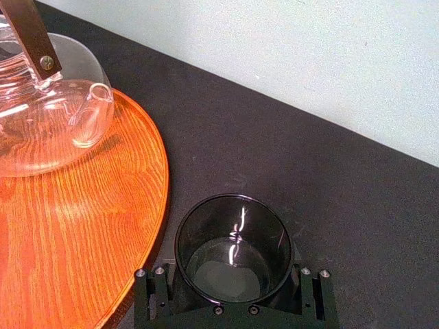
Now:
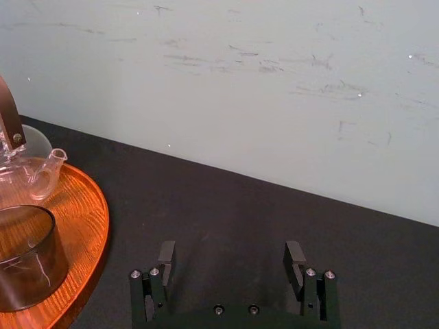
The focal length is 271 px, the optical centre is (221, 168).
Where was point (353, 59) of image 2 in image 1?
out of view
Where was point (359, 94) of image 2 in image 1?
out of view
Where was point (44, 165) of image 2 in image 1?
[87, 103]
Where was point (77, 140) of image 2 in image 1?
[144, 60]
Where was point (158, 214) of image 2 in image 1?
[233, 184]
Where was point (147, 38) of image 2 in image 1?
out of view
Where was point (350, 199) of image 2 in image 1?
out of view
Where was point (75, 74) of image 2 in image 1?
out of view
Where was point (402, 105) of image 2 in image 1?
out of view
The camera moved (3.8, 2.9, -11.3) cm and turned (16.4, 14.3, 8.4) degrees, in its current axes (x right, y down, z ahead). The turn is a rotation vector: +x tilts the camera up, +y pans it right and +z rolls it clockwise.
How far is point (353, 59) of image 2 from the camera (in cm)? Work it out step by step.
Same point in image 1: out of view, so can't triangulate
Depth ≈ 31.9 cm
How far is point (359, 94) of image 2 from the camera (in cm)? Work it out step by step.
Same point in image 1: out of view, so can't triangulate
Depth ≈ 33.5 cm
